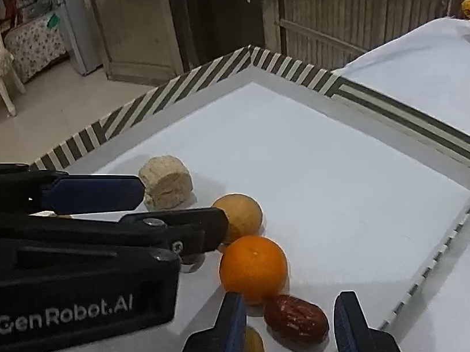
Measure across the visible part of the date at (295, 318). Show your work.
Physical size ≈ 1.8 cm
Opposite edges: (287, 339), (304, 300)
Apparent size = √((304 - 287)² + (339 - 300)²) = 43 px
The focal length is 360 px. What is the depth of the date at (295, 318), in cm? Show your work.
Depth = focal length · physical size / apparent size = 360 · 1.8 / 43 = 15.1 cm
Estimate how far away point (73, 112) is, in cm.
191.2
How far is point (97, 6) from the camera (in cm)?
175.0
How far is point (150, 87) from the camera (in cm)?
201.5
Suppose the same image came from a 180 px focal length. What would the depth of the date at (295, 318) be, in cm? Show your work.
Depth = focal length · physical size / apparent size = 180 · 1.8 / 43 = 7.5 cm
